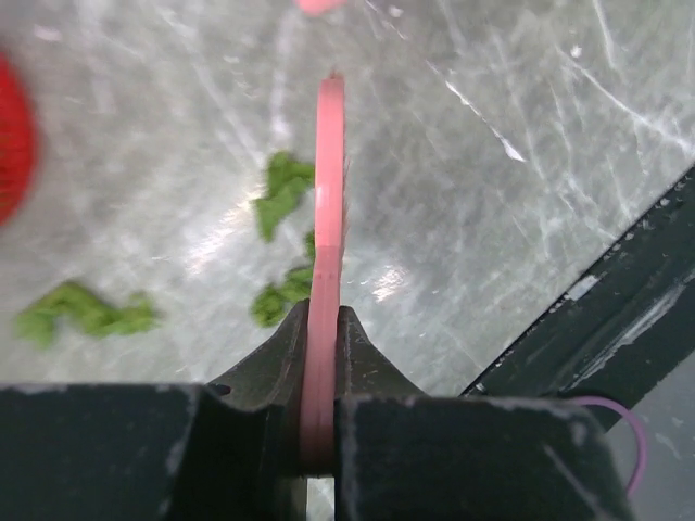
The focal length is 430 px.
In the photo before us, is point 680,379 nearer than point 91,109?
No

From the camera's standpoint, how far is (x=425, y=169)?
33.5 centimetres

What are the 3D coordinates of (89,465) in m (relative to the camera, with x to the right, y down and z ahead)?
(-0.019, 0.015, 0.032)

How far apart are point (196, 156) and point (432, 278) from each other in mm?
212

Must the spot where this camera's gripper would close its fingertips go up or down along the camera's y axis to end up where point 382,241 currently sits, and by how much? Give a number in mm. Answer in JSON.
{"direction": "up", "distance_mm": 35}

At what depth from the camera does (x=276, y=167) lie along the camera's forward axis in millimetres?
331

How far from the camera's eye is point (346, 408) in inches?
1.37

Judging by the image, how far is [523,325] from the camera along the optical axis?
0.360 meters

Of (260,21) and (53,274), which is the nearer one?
(260,21)

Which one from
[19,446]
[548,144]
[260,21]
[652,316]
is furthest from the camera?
[652,316]

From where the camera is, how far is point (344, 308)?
133mm

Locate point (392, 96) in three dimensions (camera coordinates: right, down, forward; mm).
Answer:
(36, -128, 325)

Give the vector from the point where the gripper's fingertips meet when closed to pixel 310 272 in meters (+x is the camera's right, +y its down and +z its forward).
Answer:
(-0.023, -0.010, 0.197)

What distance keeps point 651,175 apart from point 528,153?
0.341 ft

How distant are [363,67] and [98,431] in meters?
0.331

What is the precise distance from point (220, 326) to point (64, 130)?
19.3cm

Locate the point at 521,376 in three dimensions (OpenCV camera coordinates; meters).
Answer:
(0.152, 0.098, 0.366)

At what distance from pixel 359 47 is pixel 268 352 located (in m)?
0.289

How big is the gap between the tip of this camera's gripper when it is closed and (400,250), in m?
0.204

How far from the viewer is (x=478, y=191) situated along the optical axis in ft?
1.113

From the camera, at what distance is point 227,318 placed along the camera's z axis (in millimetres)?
351

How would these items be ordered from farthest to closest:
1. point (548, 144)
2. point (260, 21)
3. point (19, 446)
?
point (548, 144), point (260, 21), point (19, 446)

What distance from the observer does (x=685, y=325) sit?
14.10 inches

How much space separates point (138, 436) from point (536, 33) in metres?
0.379

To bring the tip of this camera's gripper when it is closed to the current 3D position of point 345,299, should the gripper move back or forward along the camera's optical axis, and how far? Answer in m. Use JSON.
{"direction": "forward", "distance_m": 0.202}

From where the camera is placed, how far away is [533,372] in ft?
1.198

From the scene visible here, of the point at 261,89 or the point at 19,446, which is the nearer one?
the point at 19,446
